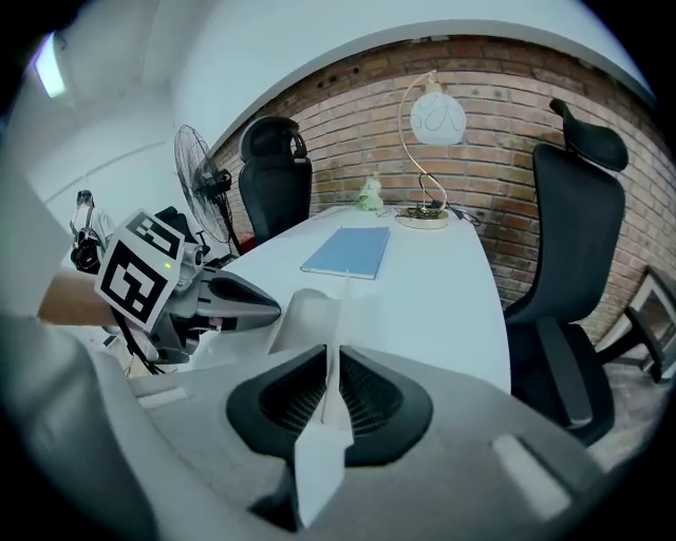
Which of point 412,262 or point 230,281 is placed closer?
point 230,281

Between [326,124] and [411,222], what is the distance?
66.8 centimetres

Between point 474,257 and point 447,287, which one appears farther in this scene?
point 474,257

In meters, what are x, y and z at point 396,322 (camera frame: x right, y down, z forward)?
(0.076, 0.068, 0.189)

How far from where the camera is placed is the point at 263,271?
1.175ft

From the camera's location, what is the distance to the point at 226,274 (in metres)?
0.196

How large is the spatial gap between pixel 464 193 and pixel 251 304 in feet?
2.547

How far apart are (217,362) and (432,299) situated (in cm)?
31.8

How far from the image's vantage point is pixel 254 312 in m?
0.170

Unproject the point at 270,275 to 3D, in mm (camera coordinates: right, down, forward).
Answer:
(-141, 14, 334)

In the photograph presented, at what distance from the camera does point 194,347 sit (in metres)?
0.143

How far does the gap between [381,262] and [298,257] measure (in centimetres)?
19.6

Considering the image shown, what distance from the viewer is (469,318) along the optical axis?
6.54 inches

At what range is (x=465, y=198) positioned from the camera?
20.26 inches

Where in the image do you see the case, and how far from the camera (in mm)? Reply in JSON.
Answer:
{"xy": [303, 316], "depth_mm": 224}

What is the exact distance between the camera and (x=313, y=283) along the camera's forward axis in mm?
286

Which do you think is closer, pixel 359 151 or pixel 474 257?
pixel 474 257

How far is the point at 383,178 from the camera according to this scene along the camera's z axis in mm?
656
